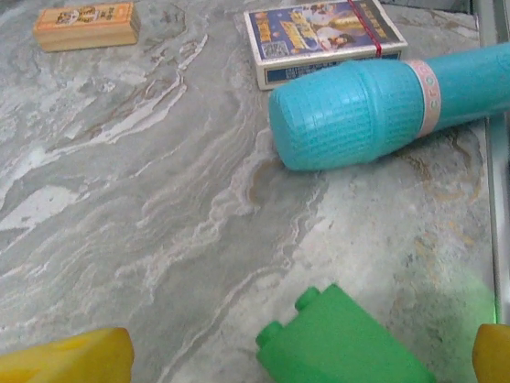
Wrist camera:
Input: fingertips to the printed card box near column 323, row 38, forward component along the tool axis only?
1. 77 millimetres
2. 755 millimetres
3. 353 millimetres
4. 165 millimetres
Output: 4
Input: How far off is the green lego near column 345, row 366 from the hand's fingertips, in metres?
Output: 0.015 metres
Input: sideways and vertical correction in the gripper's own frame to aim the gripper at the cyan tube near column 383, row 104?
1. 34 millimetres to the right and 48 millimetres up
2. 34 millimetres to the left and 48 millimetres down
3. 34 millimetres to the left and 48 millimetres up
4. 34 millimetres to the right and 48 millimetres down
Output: 1
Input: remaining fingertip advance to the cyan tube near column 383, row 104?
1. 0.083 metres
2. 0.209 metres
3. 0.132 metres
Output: 1
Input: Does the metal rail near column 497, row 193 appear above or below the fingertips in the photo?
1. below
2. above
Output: 2
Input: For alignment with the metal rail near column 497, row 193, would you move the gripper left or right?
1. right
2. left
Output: 1
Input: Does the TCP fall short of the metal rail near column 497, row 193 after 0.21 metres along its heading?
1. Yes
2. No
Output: 2
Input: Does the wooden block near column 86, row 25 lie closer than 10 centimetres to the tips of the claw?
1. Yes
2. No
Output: 2
